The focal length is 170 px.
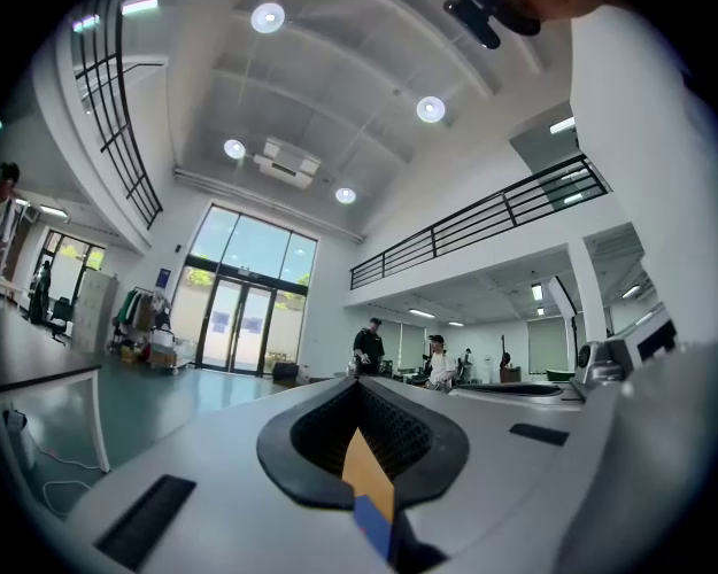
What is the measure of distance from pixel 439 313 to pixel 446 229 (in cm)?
297.3

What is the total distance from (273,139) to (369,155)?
2.447 metres

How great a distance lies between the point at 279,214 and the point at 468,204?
4.902 meters

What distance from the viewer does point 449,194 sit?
3135 millimetres

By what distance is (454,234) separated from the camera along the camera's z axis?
2954 millimetres

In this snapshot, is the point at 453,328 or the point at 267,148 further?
the point at 453,328

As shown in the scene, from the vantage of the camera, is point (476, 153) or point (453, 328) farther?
point (453, 328)

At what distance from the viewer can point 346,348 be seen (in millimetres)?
4978

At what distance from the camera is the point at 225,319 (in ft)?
11.996

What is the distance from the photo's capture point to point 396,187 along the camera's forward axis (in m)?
4.584

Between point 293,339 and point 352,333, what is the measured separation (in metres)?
1.740

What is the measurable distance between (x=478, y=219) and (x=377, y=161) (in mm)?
3255

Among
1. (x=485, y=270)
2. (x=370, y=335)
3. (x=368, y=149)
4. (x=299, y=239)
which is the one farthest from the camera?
(x=299, y=239)

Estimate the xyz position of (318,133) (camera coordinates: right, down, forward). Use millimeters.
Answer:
(-994, -3910, 3563)

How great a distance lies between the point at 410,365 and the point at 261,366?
5.071m

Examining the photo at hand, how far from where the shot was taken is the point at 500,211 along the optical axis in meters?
2.207

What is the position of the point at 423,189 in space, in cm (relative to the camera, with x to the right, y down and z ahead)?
(154.0, -233.5, 376.5)

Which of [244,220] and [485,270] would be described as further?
[244,220]

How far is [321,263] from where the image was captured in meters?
5.214

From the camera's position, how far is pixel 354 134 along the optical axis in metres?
3.601

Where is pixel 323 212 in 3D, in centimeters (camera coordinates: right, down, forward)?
(-114.1, -240.6, 534.7)

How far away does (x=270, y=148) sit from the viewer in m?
3.205

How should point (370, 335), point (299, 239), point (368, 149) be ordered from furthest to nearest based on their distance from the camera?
point (299, 239), point (368, 149), point (370, 335)
